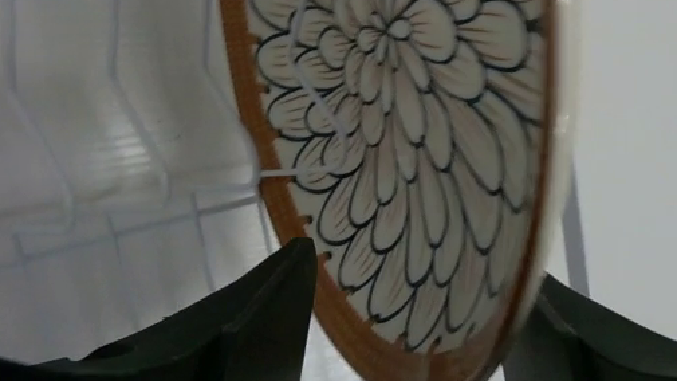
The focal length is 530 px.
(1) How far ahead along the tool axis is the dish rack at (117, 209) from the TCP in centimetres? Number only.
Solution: 5.7
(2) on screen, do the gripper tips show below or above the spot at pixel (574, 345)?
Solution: above
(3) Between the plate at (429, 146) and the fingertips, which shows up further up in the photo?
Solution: the plate at (429, 146)
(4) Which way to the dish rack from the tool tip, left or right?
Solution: left
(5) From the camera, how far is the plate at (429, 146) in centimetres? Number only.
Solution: 12.5
